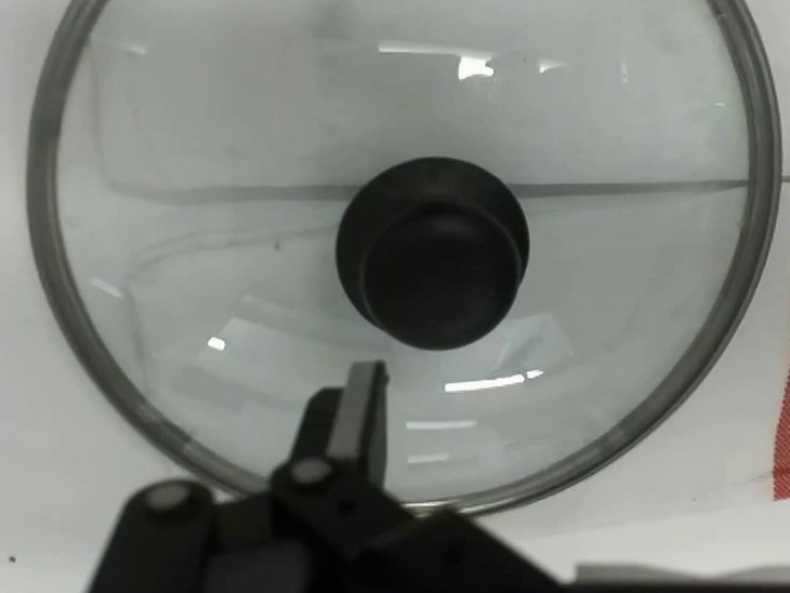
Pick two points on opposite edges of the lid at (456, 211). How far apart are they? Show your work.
Actual size ≈ 25.2 cm
Edges: (29, 211), (775, 211)
Size in pixels = 775 − 29 = 746 px
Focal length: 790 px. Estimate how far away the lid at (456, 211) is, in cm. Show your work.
Distance = focal length × actual size ÷ size in pixels = 790 × 25.2 ÷ 746 = 26.7 cm
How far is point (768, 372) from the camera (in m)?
0.317
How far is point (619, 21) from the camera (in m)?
0.259
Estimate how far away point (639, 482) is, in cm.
33.0
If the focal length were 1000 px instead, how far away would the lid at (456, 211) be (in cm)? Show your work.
Distance = focal length × actual size ÷ size in pixels = 1000 × 25.2 ÷ 746 = 33.8 cm
